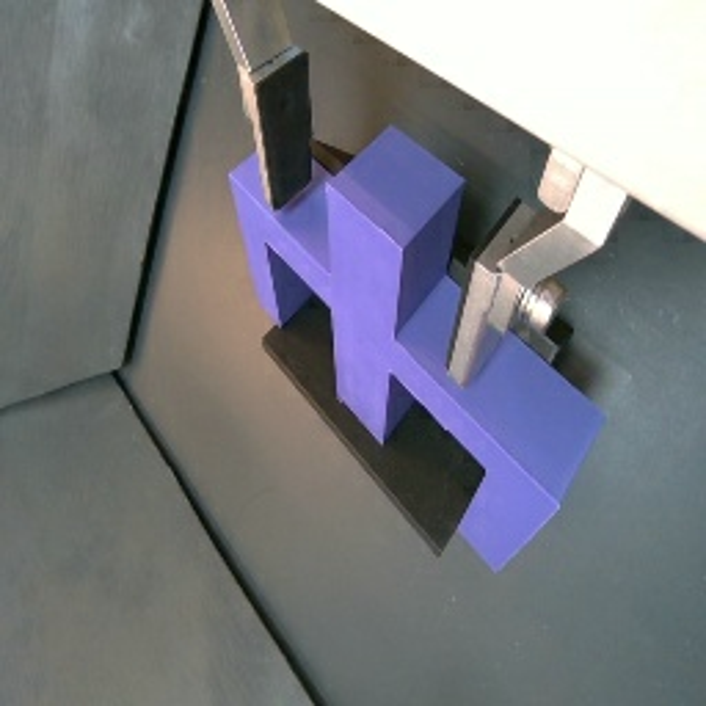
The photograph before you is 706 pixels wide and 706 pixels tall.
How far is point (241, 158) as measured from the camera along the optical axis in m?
0.28

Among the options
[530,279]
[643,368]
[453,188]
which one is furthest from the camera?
[643,368]

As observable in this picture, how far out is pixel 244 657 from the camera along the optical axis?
28.9cm

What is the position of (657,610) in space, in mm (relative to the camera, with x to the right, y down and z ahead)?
(127, 79, 174)

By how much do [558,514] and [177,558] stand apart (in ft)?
0.85

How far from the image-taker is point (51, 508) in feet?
1.10

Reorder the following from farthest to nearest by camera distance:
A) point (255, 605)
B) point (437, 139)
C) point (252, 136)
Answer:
point (255, 605) → point (252, 136) → point (437, 139)

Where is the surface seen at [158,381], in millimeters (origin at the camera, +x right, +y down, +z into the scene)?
(-153, 18, 351)

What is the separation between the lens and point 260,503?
298 millimetres

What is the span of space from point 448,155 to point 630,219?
0.259 ft

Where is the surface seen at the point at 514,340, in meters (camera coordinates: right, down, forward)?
(0.057, -0.003, 0.146)

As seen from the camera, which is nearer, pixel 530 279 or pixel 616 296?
pixel 530 279

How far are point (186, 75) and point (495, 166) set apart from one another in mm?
224

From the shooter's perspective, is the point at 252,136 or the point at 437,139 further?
the point at 252,136

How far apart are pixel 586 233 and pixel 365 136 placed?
0.515ft

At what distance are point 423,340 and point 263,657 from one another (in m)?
0.23

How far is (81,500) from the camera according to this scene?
33.7 centimetres

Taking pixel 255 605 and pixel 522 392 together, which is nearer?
pixel 522 392

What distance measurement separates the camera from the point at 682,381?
16.2 cm

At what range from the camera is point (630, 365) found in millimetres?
171

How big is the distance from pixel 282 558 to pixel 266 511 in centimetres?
2.6

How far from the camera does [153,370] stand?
13.92 inches

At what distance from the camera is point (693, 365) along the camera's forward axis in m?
0.16
